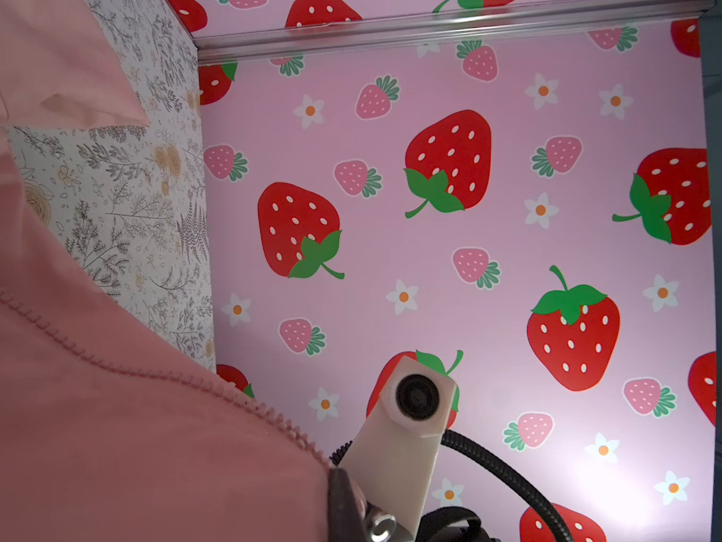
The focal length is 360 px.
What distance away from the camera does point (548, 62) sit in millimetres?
734

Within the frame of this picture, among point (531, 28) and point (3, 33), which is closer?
point (3, 33)

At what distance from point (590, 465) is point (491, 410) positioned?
0.692ft

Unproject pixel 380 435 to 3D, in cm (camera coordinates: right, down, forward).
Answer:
(0.9, 8.2, 18.8)

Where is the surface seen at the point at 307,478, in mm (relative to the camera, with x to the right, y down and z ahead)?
(-13, 46, 83)

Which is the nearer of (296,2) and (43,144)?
(43,144)

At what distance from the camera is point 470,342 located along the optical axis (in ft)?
2.36

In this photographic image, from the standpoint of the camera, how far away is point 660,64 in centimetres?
74.1

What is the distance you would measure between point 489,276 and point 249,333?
486 mm

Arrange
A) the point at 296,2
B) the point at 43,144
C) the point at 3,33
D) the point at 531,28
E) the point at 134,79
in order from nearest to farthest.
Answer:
the point at 3,33 → the point at 43,144 → the point at 134,79 → the point at 296,2 → the point at 531,28

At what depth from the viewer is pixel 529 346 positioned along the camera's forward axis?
723 mm

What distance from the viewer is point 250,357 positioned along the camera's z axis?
70.6 centimetres

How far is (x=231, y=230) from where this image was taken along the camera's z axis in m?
0.70

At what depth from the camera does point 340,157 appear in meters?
0.71

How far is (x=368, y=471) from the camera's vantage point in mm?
182

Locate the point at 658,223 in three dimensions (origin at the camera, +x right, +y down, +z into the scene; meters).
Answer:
(0.549, -0.081, 0.732)

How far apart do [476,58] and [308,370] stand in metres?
0.66

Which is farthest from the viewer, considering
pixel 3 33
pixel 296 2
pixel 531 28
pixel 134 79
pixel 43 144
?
pixel 531 28

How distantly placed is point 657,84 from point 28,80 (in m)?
0.95

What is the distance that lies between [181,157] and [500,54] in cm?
62.0

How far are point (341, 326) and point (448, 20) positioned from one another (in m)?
0.58

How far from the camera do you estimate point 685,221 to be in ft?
2.41
